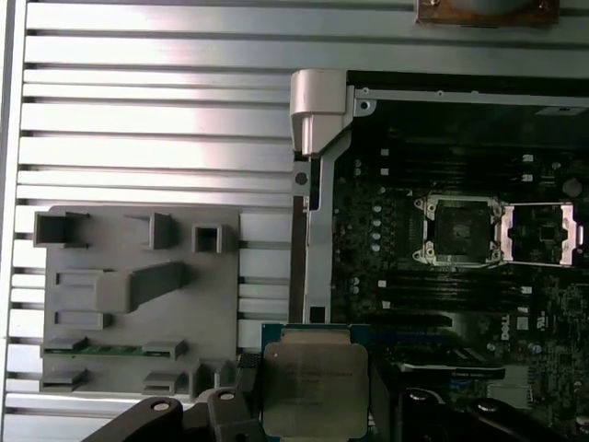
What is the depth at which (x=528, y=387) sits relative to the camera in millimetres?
380

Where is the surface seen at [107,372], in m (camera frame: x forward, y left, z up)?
(0.403, 0.207, -0.165)

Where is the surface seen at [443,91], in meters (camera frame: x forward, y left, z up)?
(0.242, -0.100, 0.089)

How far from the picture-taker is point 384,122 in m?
0.319

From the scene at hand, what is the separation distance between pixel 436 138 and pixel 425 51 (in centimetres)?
12.4

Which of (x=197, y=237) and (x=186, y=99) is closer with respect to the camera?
(x=197, y=237)

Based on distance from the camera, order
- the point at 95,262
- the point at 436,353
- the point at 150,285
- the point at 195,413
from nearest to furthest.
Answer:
1. the point at 195,413
2. the point at 150,285
3. the point at 436,353
4. the point at 95,262

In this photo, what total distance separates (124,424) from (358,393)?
9.0cm

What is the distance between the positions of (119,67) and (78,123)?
8.1 centimetres

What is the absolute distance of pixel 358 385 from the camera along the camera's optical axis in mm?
147

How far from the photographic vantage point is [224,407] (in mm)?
101

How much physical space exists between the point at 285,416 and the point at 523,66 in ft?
1.498

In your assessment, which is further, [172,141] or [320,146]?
[172,141]

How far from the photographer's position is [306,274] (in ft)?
0.786

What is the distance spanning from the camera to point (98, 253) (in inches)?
16.07

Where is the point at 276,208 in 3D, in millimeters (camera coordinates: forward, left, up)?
(413, 18, 18)

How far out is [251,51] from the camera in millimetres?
419

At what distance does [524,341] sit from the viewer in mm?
382

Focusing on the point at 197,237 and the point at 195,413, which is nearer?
the point at 195,413

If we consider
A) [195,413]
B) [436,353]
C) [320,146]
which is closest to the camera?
[195,413]

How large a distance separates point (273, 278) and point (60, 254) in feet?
0.797

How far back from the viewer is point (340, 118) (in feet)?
0.802

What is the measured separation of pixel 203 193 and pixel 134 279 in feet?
0.526
